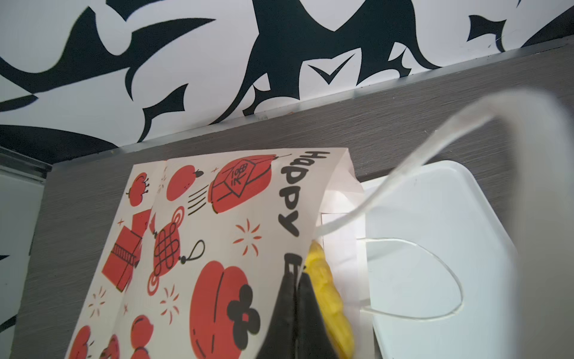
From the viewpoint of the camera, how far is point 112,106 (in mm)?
327

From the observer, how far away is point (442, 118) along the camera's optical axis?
36.9 centimetres

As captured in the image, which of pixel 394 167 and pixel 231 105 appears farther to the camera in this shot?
pixel 231 105

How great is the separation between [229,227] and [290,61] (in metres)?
0.293

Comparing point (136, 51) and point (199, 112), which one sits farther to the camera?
point (199, 112)

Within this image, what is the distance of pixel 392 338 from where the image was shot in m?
0.258

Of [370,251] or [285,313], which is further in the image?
[370,251]

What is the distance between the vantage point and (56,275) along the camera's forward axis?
1.009ft

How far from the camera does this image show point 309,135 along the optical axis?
371mm

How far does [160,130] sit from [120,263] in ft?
0.847

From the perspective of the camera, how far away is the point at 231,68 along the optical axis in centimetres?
32.1

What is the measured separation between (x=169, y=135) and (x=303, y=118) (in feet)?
0.904

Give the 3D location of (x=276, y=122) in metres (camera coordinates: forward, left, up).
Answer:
(0.382, 0.032, 0.088)

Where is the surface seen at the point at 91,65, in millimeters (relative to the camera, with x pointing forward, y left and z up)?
(268, 273, 132)

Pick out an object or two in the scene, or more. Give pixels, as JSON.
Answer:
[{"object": "paper bag", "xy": [217, 248]}]

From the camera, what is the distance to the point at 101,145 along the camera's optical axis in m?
0.392

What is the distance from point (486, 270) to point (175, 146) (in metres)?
0.527

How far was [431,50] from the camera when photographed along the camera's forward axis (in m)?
0.386
